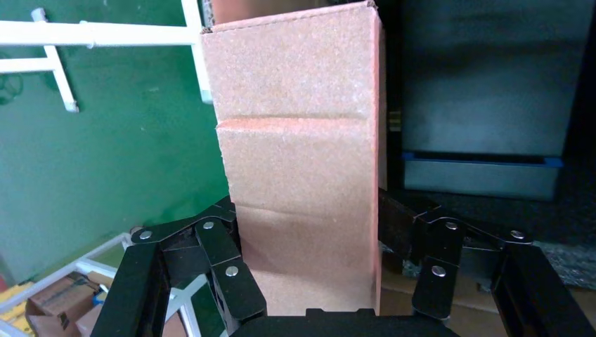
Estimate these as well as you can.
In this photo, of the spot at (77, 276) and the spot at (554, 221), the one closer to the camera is the spot at (554, 221).
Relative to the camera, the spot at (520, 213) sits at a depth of 324 mm.
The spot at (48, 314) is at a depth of 1193 mm.
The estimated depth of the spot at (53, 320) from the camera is 1188 mm.
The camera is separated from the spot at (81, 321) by 1237 mm.
